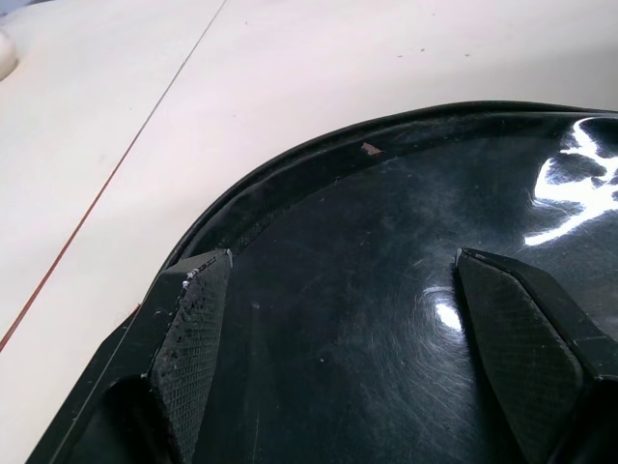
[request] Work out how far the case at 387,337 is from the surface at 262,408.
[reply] Around 1.4 inches, point to point.
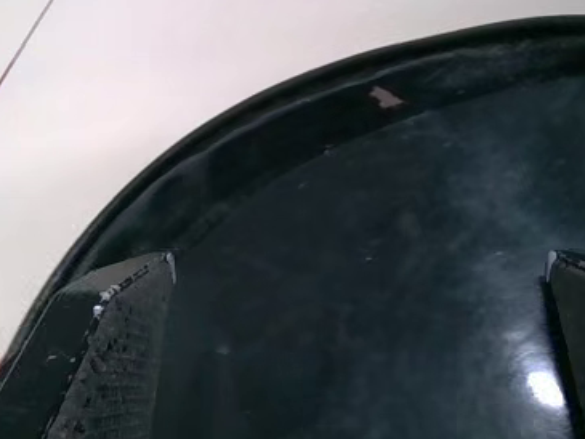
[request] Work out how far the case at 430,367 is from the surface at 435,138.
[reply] Around 2.0 inches, point to point.
